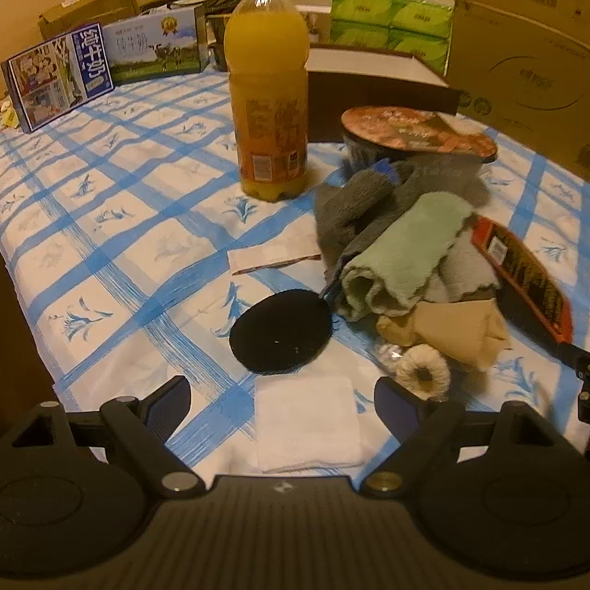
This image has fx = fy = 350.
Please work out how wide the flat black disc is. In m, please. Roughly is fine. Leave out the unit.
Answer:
0.09
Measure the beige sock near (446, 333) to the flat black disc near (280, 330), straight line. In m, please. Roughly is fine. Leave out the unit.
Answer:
0.13
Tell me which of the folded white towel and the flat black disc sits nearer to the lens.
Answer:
folded white towel
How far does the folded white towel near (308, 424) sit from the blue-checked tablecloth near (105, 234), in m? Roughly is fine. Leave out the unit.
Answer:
0.32
